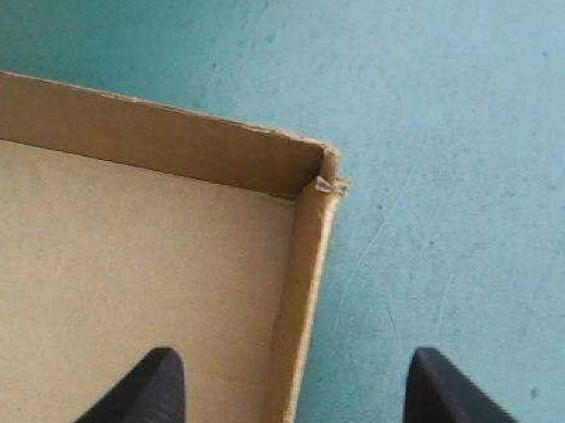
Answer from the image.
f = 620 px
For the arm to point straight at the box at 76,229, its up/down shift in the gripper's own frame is 1.4in down.
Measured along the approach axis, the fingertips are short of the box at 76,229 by 7.2in.
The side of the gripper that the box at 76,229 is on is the left.
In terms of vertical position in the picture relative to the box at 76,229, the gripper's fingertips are further down.
